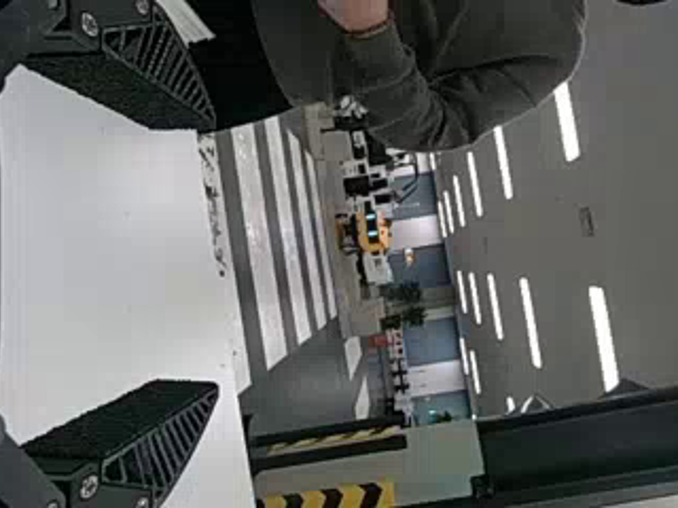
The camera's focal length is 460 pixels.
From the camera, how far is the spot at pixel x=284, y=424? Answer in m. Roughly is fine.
3.3

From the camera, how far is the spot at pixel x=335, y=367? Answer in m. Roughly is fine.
5.6

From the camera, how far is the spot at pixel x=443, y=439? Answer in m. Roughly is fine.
2.6

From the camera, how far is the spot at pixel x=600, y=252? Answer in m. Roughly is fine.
3.7

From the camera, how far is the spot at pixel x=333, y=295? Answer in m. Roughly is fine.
6.3

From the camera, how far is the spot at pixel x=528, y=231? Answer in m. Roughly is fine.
5.6

